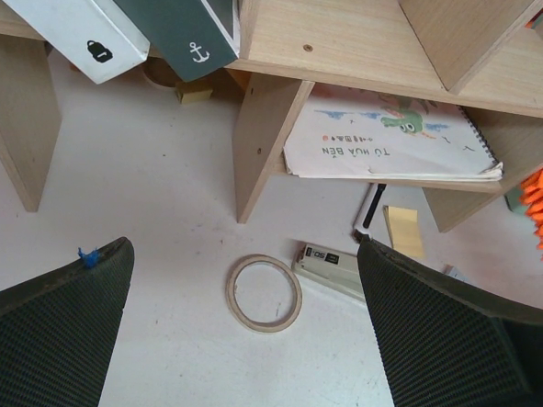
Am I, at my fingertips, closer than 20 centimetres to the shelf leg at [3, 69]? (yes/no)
no
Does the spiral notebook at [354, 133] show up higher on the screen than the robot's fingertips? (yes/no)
Yes.
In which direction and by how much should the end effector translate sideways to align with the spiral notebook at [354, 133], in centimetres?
From here, 12.6 centimetres right.
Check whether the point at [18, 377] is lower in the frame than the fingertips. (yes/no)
Yes.
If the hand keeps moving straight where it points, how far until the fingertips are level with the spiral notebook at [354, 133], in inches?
9.8 inches along the approach axis.
